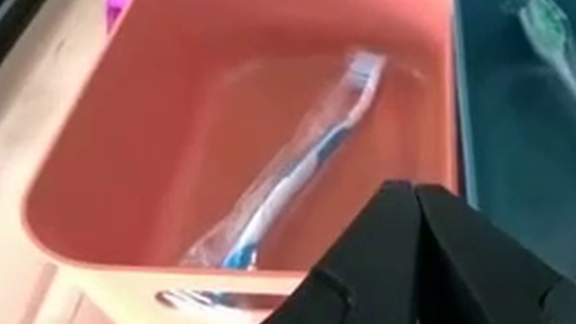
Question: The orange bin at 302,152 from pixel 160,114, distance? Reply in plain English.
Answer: 7.8cm or so.

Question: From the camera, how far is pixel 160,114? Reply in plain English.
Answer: 33.1cm from the camera.

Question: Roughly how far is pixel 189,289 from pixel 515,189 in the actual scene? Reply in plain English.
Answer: It comes to 15.7cm.

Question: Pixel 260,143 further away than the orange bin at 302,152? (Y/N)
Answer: Y

